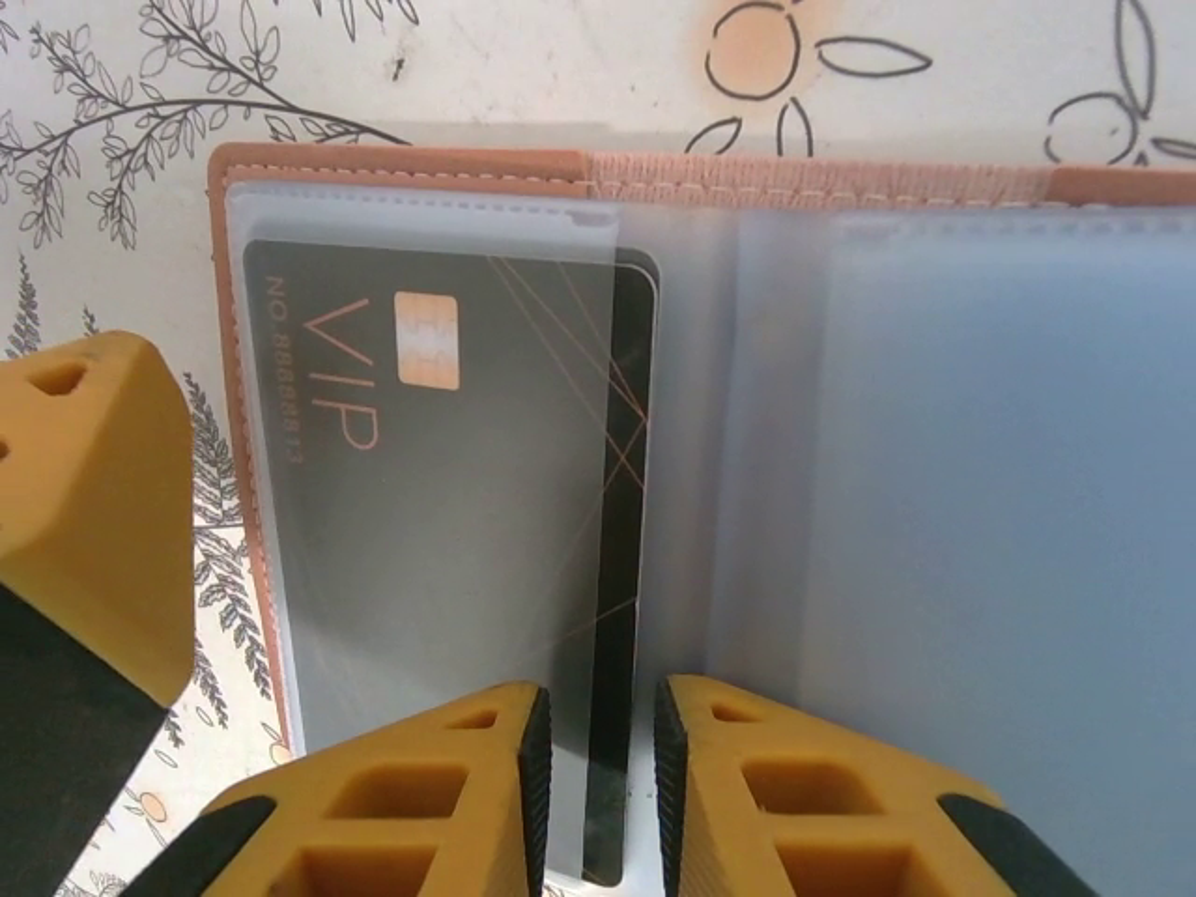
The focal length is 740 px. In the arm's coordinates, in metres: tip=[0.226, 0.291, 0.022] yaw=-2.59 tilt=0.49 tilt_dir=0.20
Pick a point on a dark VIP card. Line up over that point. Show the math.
Dark VIP card: pixel (455, 400)
Spot straight below the gripper: (618, 697)
Error right in the image ≈ -0.022 m
Error up in the image ≈ 0.038 m
Image right, in the arm's axes = (cos(yaw), sin(yaw)) = (cos(-2.59), sin(-2.59)) = (-0.852, -0.524)
Image up, in the arm's axes = (-sin(yaw), cos(yaw)) = (0.524, -0.852)
Move = error right · image right + error up · image up = -0.022 · (-0.852, -0.524) + 0.038 · (0.524, -0.852) = (0.039, -0.021) m
New position = tip + move = (0.226, 0.291) + (0.039, -0.021) = (0.265, 0.270) m
Distance to move = √(0.039² + (-0.021)²) = 0.044 m
Lined up to begin with (within 0.02 m)? 0.044 ≥ 0.02, so no
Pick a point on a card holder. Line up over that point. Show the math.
Card holder: pixel (907, 440)
Spot straight below the gripper: (618, 697)
Error right in the image ≈ 0.031 m
Error up in the image ≈ 0.039 m
Image right, in the arm's axes = (cos(yaw), sin(yaw)) = (cos(-2.59), sin(-2.59)) = (-0.852, -0.524)
Image up, in the arm's axes = (-sin(yaw), cos(yaw)) = (0.524, -0.852)
Move = error right · image right + error up · image up = 0.031 · (-0.852, -0.524) + 0.039 · (0.524, -0.852) = (-0.006, -0.049) m
New position = tip + move = (0.226, 0.291) + (-0.006, -0.049) = (0.220, 0.242) m
Distance to move = √((-0.006)² + (-0.049)²) = 0.049 m
Lined up to begin with (within 0.02 m)? 0.049 ≥ 0.02, so no
